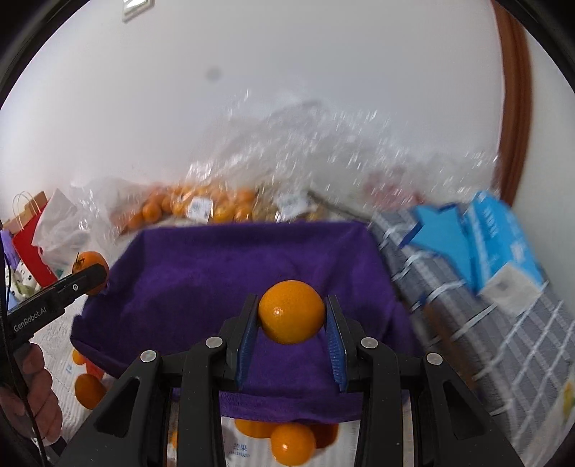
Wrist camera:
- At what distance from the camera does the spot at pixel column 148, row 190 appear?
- 0.359 m
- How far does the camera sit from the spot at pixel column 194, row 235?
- 0.284 m
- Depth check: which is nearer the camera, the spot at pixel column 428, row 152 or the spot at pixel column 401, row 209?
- the spot at pixel column 401, row 209
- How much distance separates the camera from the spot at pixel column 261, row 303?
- 0.107 m
